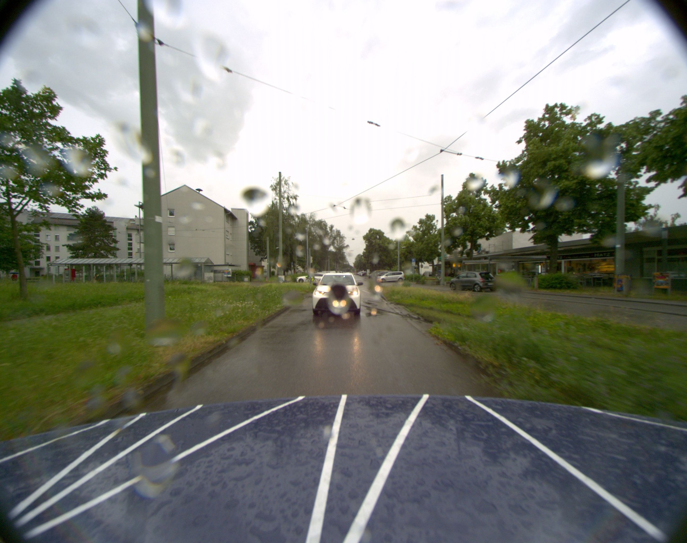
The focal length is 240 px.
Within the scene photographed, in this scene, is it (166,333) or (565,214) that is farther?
(565,214)

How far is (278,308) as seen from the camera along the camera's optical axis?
9.68m

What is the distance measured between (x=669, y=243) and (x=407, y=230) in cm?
3578

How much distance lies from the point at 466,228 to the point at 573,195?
1252 cm

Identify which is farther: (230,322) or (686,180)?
(686,180)

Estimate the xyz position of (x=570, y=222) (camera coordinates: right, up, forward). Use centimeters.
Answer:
(1412, 325, 1508)

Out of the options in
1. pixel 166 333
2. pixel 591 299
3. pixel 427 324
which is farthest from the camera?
pixel 591 299

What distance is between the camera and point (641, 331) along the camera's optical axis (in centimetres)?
483

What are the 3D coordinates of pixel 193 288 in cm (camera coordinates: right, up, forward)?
(-1083, -105, 1724)

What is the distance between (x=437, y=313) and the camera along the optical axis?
9.09m

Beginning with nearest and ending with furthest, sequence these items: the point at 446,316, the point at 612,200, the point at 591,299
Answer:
the point at 446,316 < the point at 591,299 < the point at 612,200

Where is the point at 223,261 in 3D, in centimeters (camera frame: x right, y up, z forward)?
(-1909, 202, 3806)

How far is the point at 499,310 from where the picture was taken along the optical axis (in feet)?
26.5

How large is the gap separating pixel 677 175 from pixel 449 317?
10166mm

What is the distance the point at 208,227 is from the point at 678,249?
157 feet

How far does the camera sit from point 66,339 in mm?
4558

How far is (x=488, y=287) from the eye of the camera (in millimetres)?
17254

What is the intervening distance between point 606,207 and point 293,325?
19682 mm

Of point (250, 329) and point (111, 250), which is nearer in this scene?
point (250, 329)

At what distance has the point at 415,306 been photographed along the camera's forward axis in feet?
34.3

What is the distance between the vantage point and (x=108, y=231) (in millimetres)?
57782

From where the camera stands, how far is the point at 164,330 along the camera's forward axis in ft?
14.9

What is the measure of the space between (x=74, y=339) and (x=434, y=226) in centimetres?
4467
